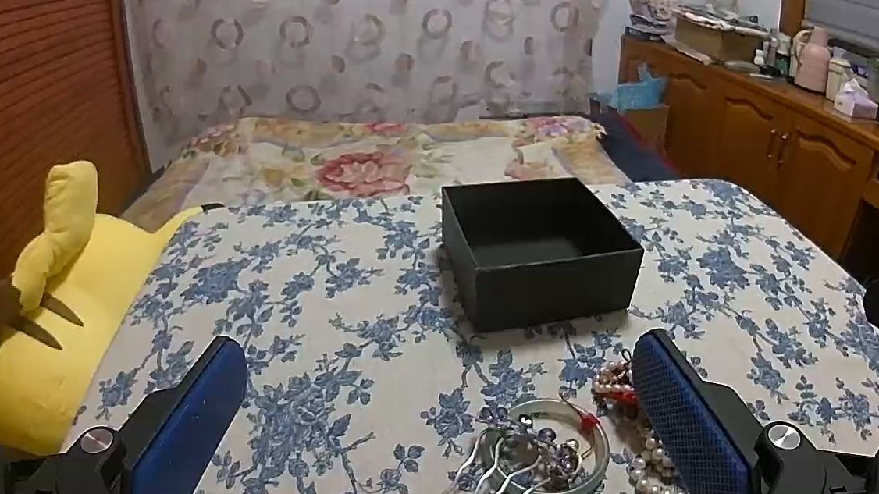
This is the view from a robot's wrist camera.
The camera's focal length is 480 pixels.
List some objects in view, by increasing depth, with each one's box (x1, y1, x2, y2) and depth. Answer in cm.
black box: [442, 178, 643, 332], 42.5 cm
wooden cabinet: [774, 117, 874, 258], 113.4 cm
pink thermos: [793, 27, 831, 93], 129.8 cm
wooden cabinet: [713, 85, 791, 205], 146.2 cm
cardboard box: [674, 15, 764, 62], 157.7 cm
cardboard box: [620, 105, 669, 153], 193.7 cm

